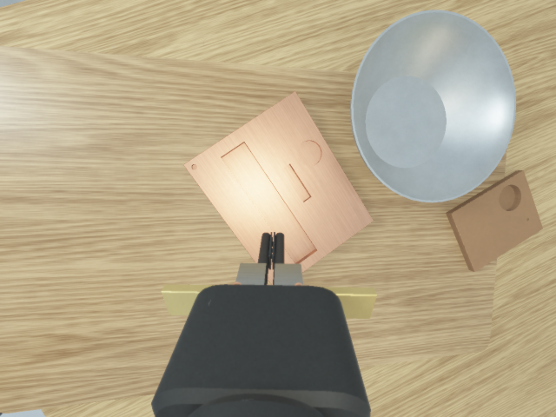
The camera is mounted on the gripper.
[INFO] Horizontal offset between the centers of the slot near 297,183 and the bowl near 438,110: 0.174m
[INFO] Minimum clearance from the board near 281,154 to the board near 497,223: 0.121m
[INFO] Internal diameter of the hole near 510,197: 0.039m
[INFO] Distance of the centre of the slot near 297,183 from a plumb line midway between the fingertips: 0.063m
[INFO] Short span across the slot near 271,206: 0.033m
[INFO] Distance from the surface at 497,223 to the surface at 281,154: 0.337m
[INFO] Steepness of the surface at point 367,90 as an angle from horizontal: 42 degrees
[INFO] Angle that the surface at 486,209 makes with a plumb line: 90 degrees
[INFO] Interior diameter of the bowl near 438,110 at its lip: 0.204m
